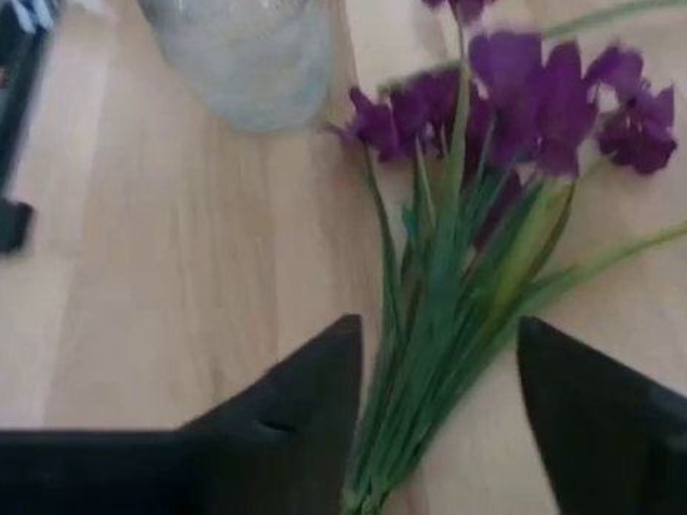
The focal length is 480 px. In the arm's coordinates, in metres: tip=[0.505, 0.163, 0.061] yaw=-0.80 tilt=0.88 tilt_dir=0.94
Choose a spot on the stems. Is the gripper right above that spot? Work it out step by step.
Stems: pixel (433, 315)
Where the gripper would land: (464, 388)
Error right in the picture ≈ -0.008 m
Error up in the picture ≈ 0.022 m
Picture right, in the arm's axes = (cos(yaw), sin(yaw)) = (cos(-0.80), sin(-0.80)) = (0.697, -0.717)
Picture up, in the arm's axes = (-sin(yaw), cos(yaw)) = (0.717, 0.697)
Move = error right × picture right + error up × picture up = -0.008 × (0.697, -0.717) + 0.022 × (0.717, 0.697) = (0.010, 0.021) m
Target = tip + move = (0.505, 0.163) + (0.010, 0.021) = (0.515, 0.184) m
Distance to move = √(0.010² + 0.021²) = 0.023 m
Lined up (within 0.02 m)? 0.023 ≥ 0.02, so no
